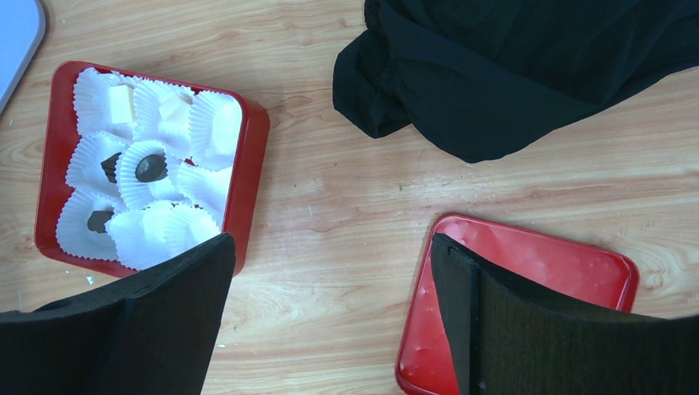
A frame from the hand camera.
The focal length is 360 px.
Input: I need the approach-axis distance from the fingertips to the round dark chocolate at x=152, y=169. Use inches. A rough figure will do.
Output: It's 6 in.
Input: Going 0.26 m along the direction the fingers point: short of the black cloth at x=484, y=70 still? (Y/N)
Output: N
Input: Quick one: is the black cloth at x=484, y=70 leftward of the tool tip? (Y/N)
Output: N
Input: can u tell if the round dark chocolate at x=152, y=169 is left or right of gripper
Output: Left!
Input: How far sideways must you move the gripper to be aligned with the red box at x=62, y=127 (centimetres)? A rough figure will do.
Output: Roughly 26 cm to the left for the red box at x=62, y=127.
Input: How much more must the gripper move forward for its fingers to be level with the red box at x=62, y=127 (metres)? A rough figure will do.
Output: 0.18 m from the fingertips.
